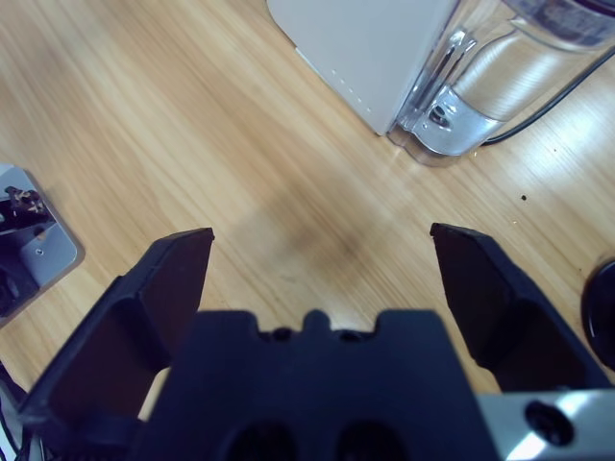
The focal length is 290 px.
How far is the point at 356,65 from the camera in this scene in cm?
22.8

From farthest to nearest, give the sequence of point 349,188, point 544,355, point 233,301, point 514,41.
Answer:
1. point 349,188
2. point 233,301
3. point 514,41
4. point 544,355

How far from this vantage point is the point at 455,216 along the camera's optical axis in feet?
0.86

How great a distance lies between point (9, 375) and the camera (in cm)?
22.5

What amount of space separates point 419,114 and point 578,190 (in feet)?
0.61

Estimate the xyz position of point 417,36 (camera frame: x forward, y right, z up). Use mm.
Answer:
(168, 60, 123)

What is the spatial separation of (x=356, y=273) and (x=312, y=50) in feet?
0.68

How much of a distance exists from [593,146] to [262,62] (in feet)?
1.12

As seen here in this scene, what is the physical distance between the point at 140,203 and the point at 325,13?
216mm

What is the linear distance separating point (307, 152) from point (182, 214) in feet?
0.41

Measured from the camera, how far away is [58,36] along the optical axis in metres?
0.28

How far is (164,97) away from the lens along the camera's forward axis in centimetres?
26.9

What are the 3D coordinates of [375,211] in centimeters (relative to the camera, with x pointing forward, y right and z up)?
(26.0, 5.4, 2.9)

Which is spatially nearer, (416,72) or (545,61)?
(545,61)

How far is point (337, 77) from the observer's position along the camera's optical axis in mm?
261

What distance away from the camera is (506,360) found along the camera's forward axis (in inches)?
3.15

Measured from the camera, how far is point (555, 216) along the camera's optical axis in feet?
0.88

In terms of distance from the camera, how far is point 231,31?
0.28 metres

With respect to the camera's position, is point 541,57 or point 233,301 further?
point 233,301

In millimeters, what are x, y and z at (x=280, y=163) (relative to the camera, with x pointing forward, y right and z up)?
(263, -33, 74)

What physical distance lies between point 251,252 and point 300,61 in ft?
0.64

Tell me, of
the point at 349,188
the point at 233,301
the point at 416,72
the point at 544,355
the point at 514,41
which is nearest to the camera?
the point at 544,355
